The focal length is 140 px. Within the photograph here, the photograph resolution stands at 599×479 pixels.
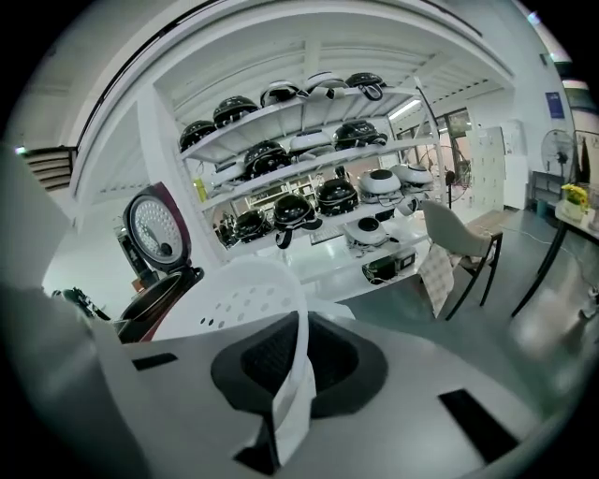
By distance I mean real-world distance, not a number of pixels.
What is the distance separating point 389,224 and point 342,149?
1036 mm

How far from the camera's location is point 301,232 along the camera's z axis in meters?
0.985

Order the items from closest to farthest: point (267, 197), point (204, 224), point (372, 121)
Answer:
1. point (204, 224)
2. point (372, 121)
3. point (267, 197)

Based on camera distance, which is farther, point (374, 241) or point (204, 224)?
point (374, 241)

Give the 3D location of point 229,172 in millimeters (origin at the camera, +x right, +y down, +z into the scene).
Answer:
(-511, -499, 872)

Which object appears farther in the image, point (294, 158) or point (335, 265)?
point (335, 265)

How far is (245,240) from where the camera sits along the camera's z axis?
1.155m

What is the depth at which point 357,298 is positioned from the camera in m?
1.208

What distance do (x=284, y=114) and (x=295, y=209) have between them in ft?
2.369

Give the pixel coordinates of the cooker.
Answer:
(154,301)

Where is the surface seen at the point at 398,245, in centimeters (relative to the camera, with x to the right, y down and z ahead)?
(78.1, 1.6, 103.2)

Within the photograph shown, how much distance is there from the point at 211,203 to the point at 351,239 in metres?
1.212

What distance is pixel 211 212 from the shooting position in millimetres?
1039

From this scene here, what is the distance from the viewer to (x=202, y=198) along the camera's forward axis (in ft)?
2.984

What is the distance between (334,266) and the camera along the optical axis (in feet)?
3.861

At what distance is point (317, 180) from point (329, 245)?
4984 mm

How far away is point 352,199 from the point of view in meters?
0.996

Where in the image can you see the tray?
(239, 296)

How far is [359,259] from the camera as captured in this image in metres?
1.128
